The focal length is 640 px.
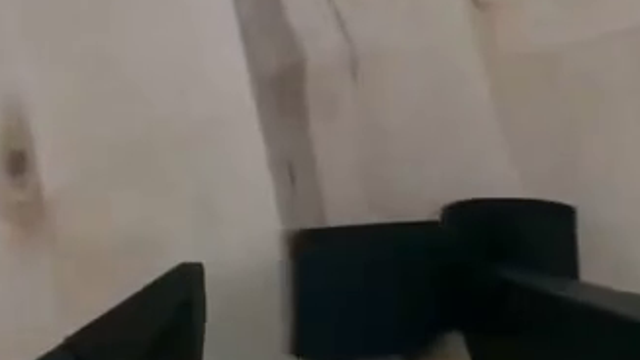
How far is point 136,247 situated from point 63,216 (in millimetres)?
16

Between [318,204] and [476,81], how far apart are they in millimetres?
38

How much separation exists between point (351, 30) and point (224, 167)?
36 mm

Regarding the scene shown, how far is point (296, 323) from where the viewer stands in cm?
11.1

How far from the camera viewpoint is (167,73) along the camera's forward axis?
12.5 centimetres

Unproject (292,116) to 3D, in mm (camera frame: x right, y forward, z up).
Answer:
(-6, 122, 12)

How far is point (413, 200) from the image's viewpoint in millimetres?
118

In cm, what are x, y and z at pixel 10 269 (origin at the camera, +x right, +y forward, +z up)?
(-6.1, 12.1, -1.8)

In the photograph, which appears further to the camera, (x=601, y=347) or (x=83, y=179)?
(x=83, y=179)

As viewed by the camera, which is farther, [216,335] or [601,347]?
[216,335]

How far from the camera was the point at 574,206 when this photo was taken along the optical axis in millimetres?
116

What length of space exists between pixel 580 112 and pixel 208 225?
7.2cm

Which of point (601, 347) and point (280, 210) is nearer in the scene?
point (601, 347)

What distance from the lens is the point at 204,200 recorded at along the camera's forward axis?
0.121m

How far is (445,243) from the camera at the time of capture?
10.7cm

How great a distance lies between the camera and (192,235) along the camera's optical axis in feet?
0.392

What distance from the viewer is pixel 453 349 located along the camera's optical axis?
0.373 feet

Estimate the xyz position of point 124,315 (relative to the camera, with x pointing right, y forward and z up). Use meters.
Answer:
(-0.025, 0.078, -0.017)

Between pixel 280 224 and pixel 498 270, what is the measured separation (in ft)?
0.130

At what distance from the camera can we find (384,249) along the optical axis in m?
0.106
